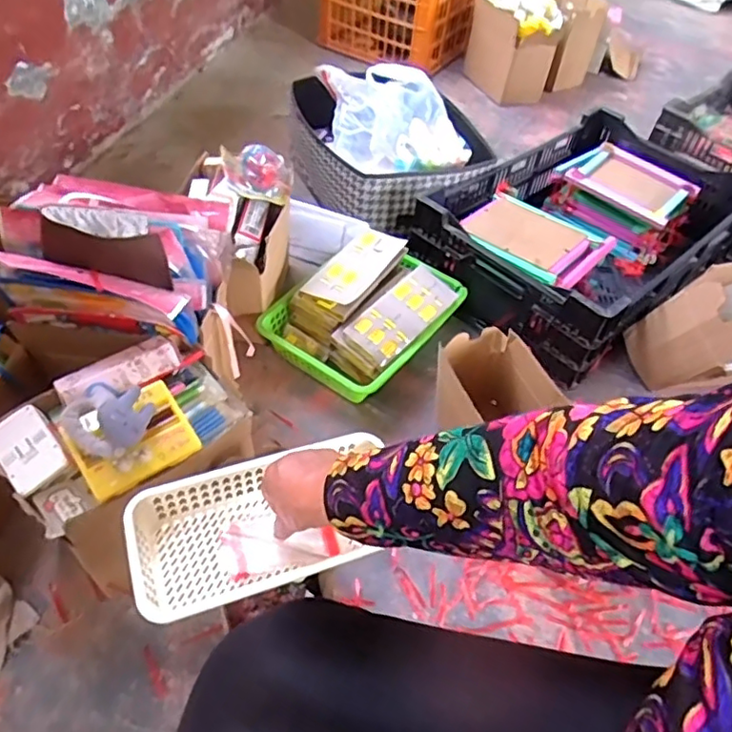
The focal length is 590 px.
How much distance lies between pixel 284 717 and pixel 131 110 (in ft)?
5.165

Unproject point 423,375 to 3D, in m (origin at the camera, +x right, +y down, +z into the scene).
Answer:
(0.104, 0.016, 1.066)

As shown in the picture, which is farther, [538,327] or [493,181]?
[493,181]

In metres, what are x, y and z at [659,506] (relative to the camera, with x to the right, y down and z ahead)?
(0.130, 0.062, 0.264)

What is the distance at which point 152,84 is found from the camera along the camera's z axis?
1592 millimetres

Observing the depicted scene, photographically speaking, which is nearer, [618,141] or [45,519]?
[45,519]

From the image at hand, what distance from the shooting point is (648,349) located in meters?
1.032

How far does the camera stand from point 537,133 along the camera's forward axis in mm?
1717

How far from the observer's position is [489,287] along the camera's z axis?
1053mm

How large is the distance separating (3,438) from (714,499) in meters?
0.639

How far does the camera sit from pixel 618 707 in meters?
0.325

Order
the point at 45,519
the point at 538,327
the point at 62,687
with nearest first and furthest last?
the point at 45,519 < the point at 62,687 < the point at 538,327

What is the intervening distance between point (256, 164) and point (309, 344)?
0.298 meters

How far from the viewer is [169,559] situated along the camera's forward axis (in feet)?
1.925

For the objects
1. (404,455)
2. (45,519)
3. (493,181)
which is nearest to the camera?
(404,455)

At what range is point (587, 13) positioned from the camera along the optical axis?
179.5 centimetres

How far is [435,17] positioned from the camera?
1814mm

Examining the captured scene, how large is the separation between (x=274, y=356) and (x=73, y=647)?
51.4 centimetres

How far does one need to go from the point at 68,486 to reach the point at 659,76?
2264mm

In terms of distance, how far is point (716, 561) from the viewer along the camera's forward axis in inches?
9.52

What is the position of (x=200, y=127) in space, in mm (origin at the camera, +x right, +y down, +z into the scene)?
(-448, -647, 1609)

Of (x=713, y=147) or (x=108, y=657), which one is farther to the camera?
(x=713, y=147)

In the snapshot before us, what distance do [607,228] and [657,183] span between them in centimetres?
13.1
